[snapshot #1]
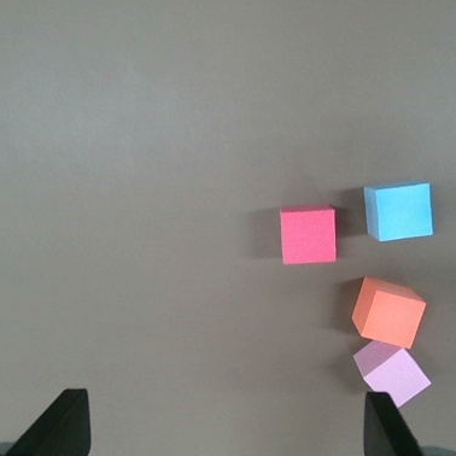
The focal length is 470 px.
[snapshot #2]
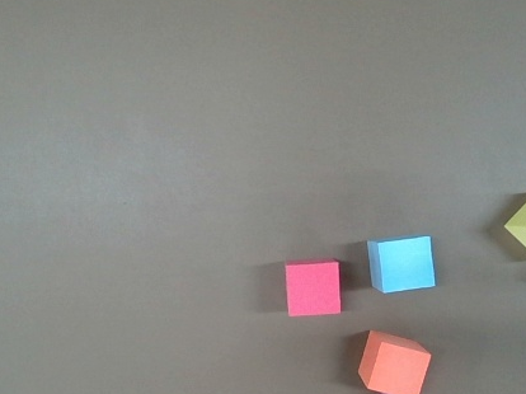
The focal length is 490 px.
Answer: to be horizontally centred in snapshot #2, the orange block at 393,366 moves left.
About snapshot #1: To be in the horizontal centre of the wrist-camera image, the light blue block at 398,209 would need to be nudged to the left.
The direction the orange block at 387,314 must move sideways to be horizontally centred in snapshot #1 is left.
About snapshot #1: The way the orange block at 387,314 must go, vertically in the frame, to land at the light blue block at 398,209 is up.
